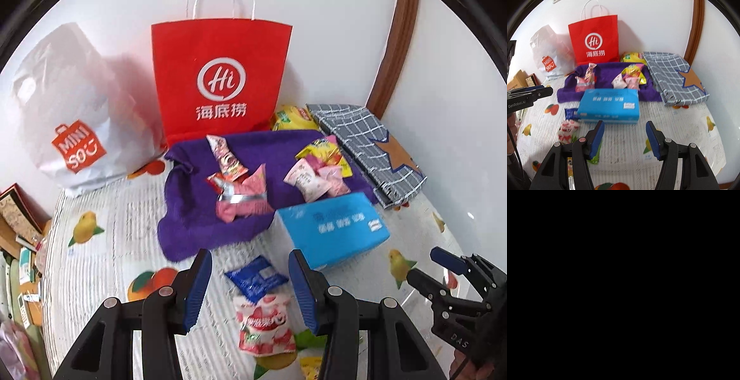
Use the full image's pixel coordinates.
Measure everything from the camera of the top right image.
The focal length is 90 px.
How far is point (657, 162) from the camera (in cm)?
16.5
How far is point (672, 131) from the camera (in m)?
0.22
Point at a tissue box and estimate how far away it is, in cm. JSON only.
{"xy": [608, 105], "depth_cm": 20.9}
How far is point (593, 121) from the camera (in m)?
0.23
